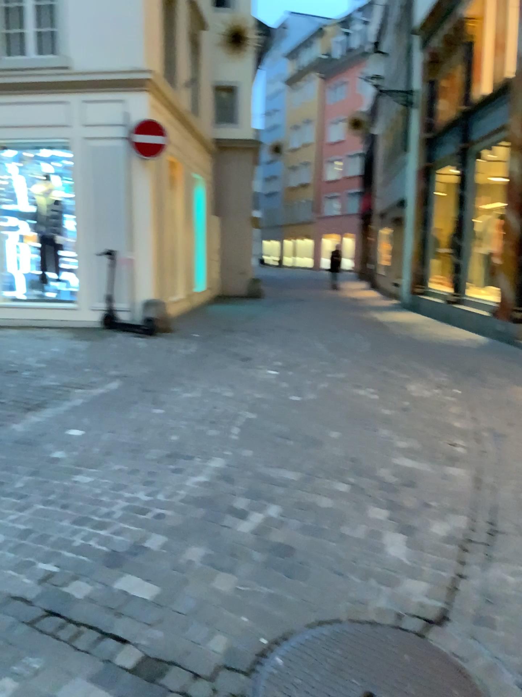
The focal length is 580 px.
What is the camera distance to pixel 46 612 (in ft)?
6.78

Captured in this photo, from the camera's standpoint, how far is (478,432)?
4.09m

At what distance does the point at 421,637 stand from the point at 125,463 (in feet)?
6.57

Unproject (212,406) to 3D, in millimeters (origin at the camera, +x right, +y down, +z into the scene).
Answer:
(-380, 515, 4617)

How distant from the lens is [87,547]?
250 cm

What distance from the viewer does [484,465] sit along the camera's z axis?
11.5ft

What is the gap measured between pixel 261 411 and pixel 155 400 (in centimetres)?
93

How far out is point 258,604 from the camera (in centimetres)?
216

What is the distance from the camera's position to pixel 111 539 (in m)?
2.56

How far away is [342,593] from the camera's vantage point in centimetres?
223

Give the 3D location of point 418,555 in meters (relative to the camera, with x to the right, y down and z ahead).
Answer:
(0.68, 0.92, 2.50)

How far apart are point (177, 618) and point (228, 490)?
105 centimetres

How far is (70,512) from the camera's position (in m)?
2.83

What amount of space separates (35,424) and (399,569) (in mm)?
2890

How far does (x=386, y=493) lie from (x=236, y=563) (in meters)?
1.04

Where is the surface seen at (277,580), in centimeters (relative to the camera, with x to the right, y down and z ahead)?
(7, 95, 231)

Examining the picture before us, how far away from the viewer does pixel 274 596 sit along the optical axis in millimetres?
2207
